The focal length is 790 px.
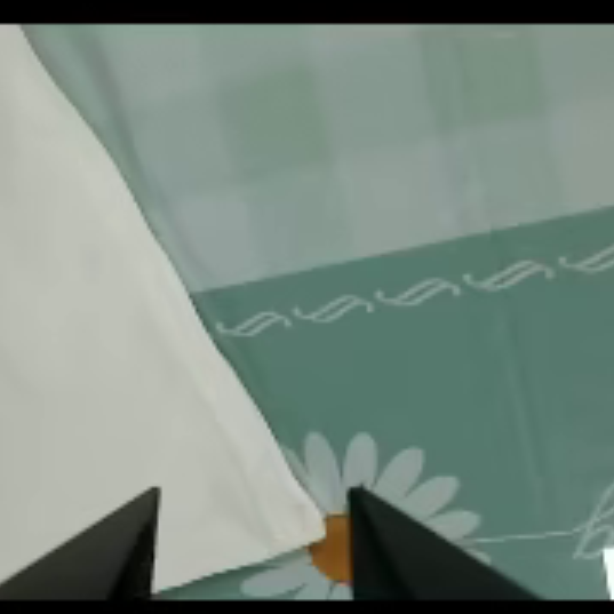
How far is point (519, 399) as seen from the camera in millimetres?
333

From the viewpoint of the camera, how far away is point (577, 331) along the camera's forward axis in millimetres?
321

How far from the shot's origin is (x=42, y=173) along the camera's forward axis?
1.118 feet

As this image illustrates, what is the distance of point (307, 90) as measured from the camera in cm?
31.2

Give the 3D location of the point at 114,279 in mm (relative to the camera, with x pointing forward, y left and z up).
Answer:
(350, 86, 12)

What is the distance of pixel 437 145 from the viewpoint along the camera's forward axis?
0.310m

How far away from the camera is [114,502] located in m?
0.384

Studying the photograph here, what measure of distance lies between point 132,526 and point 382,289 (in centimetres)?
18.9

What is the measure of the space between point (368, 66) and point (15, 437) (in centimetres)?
24.4

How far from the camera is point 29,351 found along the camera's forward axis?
36.9cm

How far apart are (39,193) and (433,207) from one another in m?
0.170

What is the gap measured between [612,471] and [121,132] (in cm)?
24.9

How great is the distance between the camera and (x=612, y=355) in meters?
0.322

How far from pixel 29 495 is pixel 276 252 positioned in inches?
7.41

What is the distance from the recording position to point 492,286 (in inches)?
12.68

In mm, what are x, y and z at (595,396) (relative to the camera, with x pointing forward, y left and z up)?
(328, -116, -37)

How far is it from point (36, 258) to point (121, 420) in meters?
0.086

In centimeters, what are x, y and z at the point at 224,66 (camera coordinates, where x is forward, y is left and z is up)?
(31.4, 3.3, 9.4)
